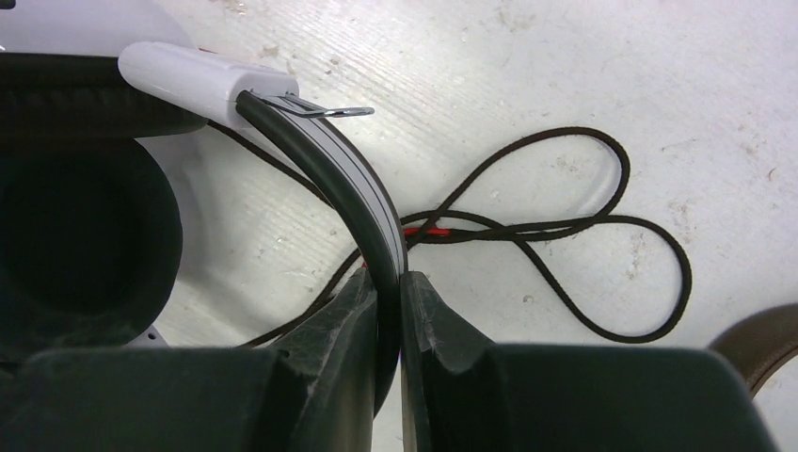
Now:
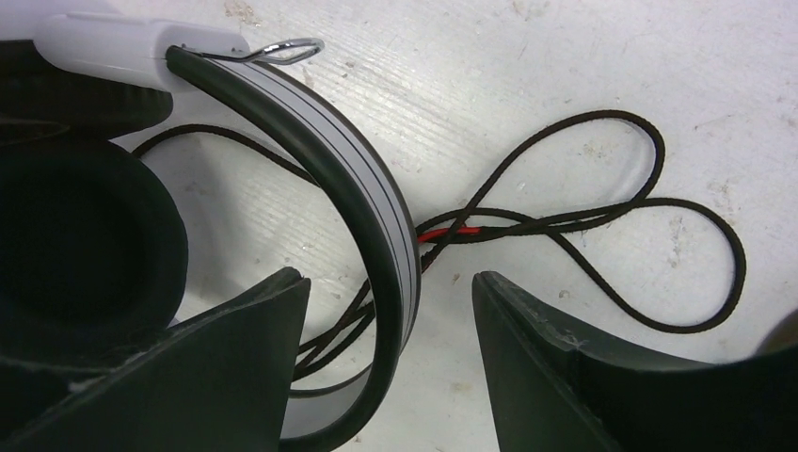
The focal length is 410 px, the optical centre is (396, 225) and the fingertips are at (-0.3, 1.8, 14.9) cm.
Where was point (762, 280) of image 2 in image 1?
[709, 295]
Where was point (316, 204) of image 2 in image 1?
[293, 199]
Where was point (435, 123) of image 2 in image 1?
[415, 127]
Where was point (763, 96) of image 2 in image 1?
[726, 124]
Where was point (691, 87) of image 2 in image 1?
[661, 109]
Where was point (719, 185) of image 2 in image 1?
[679, 204]
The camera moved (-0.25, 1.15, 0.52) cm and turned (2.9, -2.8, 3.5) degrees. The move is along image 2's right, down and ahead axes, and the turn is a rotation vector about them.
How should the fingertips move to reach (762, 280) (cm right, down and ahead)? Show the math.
Match in image 1: (709, 295)
Lens distortion: small
Without the rotation = (709, 295) rotated by (-2.9, 2.8, -3.5) degrees = (750, 299)
Parallax in y = 299 − 280 = 19 px
Pixels from centre = 299 − 225 = 74 px
Depth = (focal length × move down − pixels from centre × move ahead) / parallax = (410 × 1.15 − 74 × 0.52) / 19 = (471.5 − 38.48) / 19 = 433.02 / 19 = 22.8 cm
Right of the camera ≈ 20.7 cm
Down from the camera ≈ 3.1 cm
From the fingertips = (right, down, depth) − fingertips = (20.7, 3.1, 22.8) − (-0.3, 1.8, 14.9) = (21.0, 1.3, 7.9) cm
Is that point where the fingertips would close? no
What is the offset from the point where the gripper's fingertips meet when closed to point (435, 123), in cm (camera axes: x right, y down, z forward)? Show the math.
Match in image 1: (415, 127)
Lens distortion: small
Without the rotation = (415, 127) rotated by (-2.9, 2.8, -3.5) degrees = (429, 147)
Parallax in y = 147 − 123 = 24 px
Pixels from centre = 147 − 225 = -78 px
Depth = (focal length × move down − pixels from centre × move ahead) / parallax = (410 × 1.15 − (-78) × 0.52) / 24 = (471.5 − (-40.56)) / 24 = 512.06 / 24 = 21.3 cm
Right of the camera = (x − centre x) × depth / focal length = (435 − 396) × 21.3 / 410 = 2.0 cm
Down from the camera = (y − centre y) × depth / focal length = (123 − 225) × 21.3 / 410 = -5.3 cm
From the fingertips = (right, down, depth) − fingertips = (2.0, -5.3, 21.3) − (-0.3, 1.8, 14.9) = (2.3, -7.1, 6.4) cm
Is that point where the fingertips would close? no
